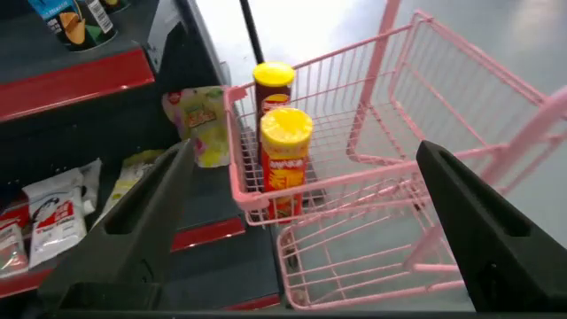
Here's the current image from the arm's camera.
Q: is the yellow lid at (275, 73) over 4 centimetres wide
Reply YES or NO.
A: YES
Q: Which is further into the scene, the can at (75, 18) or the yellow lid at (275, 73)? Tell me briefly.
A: The yellow lid is the more distant one.
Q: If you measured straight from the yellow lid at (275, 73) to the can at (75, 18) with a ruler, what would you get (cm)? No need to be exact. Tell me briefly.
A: Straight line: 27 centimetres.
